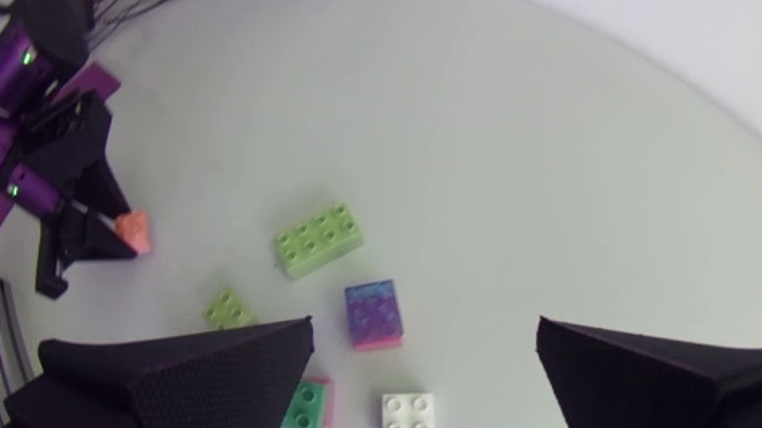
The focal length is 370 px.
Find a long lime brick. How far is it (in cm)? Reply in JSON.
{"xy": [317, 239], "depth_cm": 26.1}
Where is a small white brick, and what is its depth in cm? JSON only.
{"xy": [410, 419], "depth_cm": 20.3}
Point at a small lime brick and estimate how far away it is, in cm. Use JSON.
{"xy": [226, 307], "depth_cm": 22.9}
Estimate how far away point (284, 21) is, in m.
0.471
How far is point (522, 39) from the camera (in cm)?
46.6
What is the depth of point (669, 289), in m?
0.277
